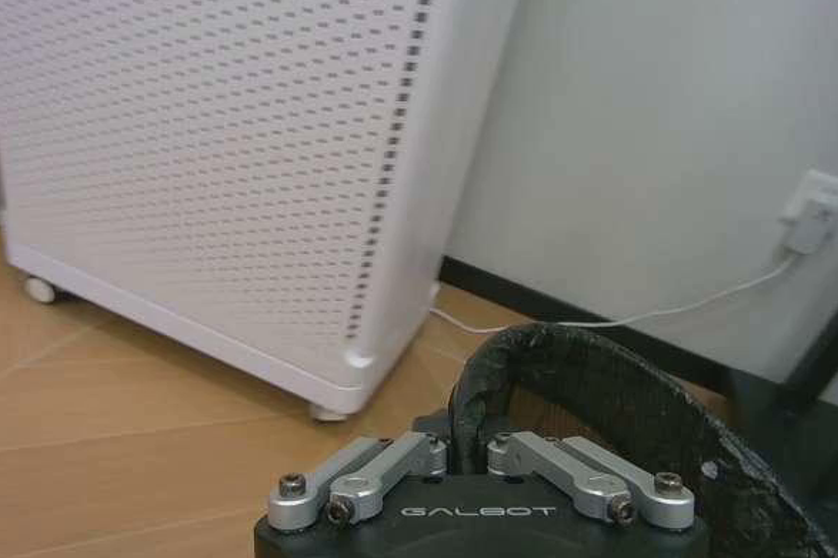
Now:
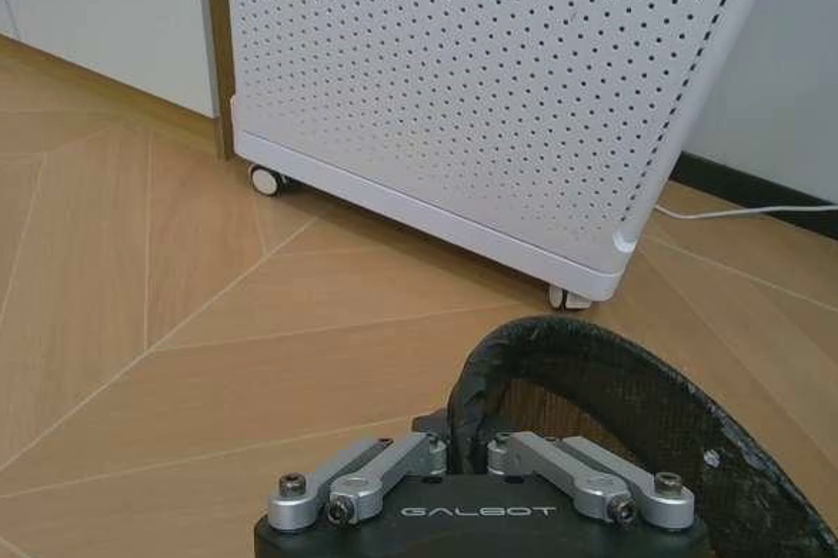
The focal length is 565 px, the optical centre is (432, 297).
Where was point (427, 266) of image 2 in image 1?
[196, 378]
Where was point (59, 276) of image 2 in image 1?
out of view
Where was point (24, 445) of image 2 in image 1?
out of view
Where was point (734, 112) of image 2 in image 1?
[520, 237]
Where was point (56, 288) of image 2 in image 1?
out of view
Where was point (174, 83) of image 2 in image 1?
out of view
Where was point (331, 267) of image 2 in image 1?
[90, 379]
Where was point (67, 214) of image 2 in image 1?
out of view
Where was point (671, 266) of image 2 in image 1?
[452, 377]
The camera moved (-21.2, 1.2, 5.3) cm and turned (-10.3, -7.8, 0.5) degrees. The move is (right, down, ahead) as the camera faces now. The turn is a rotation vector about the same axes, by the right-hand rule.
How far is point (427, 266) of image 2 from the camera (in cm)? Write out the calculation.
In image 1: (196, 378)
Lens distortion: small
Without the rotation = (196, 378) rotated by (10.3, 7.8, -0.5) degrees = (284, 276)
Shift in x = 284 - 427 = -143 px
Pixels from centre = 284 - 432 = -148 px
Depth = (focal length · move right - pixels from centre · move ahead) / shift = (565 · (-21.2) - (-148) · 5.3) / (-143) = (-11978 - (-784.4)) / (-143) = -11193.6 / (-143) = 78.3 cm
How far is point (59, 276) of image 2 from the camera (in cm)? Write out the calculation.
In image 1: out of view, so can't triangulate
Estimated depth ≈ 65.8 cm
